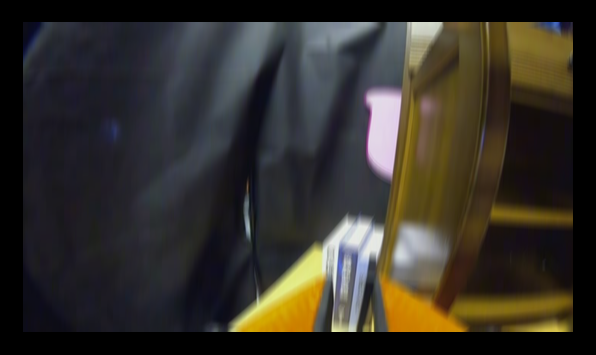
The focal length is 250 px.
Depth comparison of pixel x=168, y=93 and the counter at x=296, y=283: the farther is the counter at x=296, y=283.
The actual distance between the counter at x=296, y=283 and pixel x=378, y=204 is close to 37.9 cm.
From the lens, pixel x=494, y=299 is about 36.8 cm away.
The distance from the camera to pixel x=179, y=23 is 40.3 cm.
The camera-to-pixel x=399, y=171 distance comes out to 34.7 cm.
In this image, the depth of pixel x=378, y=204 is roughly 74.0 cm.
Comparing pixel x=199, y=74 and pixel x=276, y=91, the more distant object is pixel x=276, y=91.
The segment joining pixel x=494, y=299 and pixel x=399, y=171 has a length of 45.3 cm.
